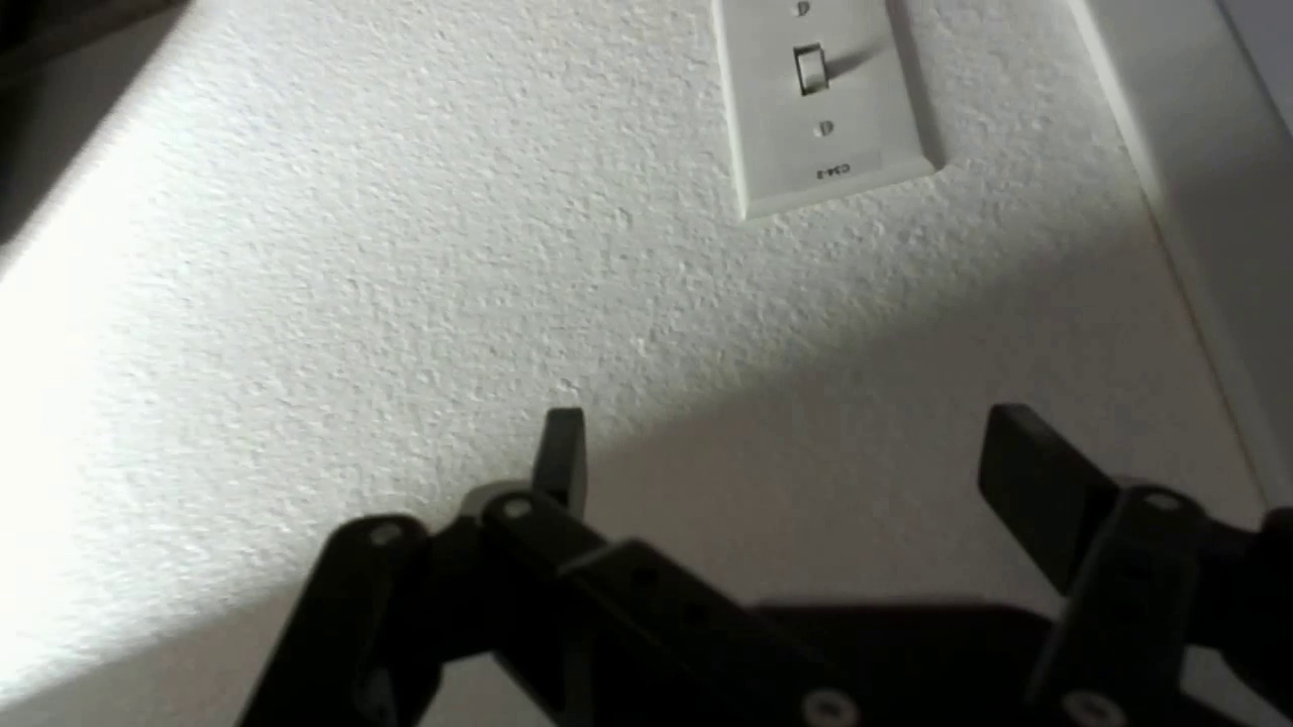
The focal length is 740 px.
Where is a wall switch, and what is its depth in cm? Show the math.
Location: (823, 105)
Opposite edges: (726, 110), (926, 85)
Size in pixels = sqrt((926 - 726)^2 + (110 - 85)^2) = 202 px
Actual size: about 7.6 cm
Depth = focal length * actual size / size in pixels = 740 * 7.6 / 202 = 27.8 cm
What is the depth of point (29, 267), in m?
0.43
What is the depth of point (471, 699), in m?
0.25
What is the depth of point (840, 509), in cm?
23.7
